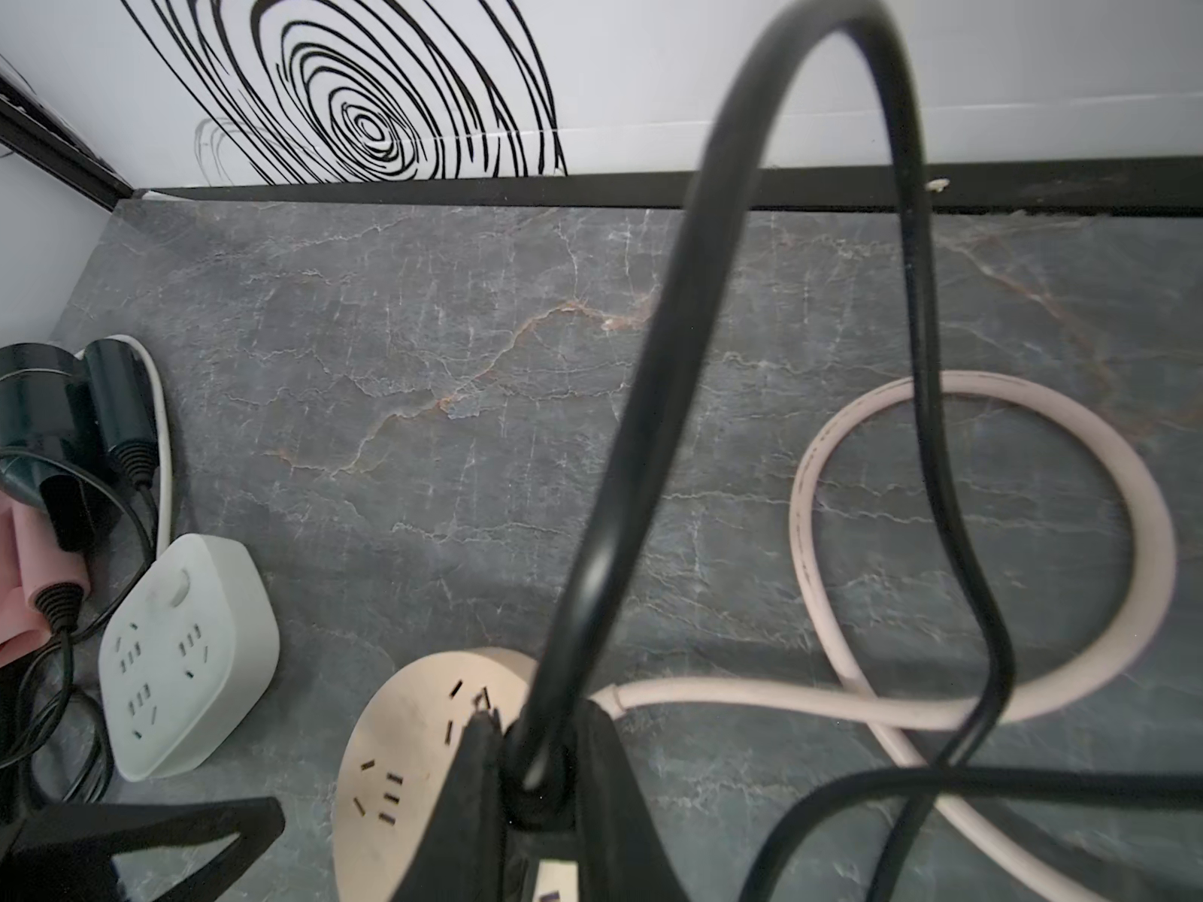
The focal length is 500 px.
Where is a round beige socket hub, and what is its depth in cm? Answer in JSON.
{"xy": [416, 715], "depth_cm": 19.7}
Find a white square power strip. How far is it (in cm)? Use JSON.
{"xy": [190, 637], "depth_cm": 26.0}
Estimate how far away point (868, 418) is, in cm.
18.6
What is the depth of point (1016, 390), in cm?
16.8
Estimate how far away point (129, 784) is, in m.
0.290
